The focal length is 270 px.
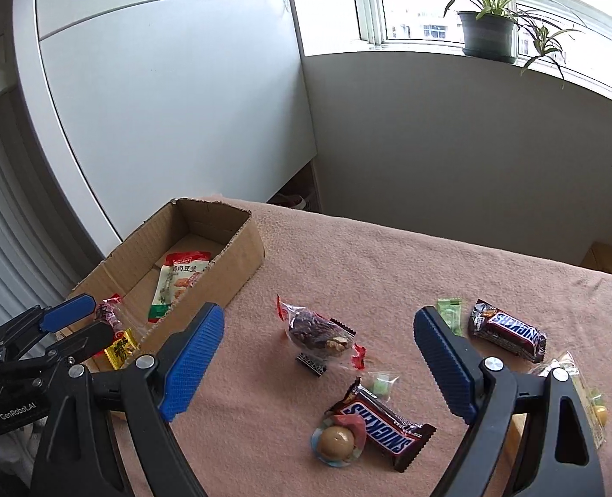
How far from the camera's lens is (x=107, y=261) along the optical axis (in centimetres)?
28.2

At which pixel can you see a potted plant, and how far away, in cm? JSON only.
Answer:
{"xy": [488, 34], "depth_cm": 34.5}

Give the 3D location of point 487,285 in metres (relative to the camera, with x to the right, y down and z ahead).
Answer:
(0.189, 0.041, 0.232)

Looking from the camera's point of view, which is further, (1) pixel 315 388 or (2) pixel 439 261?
(2) pixel 439 261

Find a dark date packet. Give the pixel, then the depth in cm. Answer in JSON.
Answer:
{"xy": [316, 336], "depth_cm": 19.1}

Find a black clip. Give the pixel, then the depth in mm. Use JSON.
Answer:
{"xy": [311, 363], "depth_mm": 217}

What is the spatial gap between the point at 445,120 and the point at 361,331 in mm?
583

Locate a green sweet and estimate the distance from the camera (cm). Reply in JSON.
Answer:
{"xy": [451, 312], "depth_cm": 21.8}

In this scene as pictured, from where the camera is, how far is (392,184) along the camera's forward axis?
2.474 feet

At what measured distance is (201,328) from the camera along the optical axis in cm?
9.4

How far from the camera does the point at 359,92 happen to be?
0.62 metres

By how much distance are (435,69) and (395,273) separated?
0.53 metres

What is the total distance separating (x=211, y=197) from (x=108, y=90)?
0.935ft

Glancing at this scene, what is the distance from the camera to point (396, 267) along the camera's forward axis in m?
0.28

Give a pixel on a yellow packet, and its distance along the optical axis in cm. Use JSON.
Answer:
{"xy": [120, 349], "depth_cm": 22.6}

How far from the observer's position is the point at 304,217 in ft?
1.20

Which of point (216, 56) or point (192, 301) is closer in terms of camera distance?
point (192, 301)

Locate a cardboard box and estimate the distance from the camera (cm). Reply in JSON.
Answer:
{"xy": [237, 256], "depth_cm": 26.8}

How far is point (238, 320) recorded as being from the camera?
10.34 inches

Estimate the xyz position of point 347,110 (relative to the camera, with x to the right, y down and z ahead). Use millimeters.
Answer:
(113, -382, 668)

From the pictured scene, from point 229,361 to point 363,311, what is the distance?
135mm

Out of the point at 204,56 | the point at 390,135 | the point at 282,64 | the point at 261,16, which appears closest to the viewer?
the point at 204,56

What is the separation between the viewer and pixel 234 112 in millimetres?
497
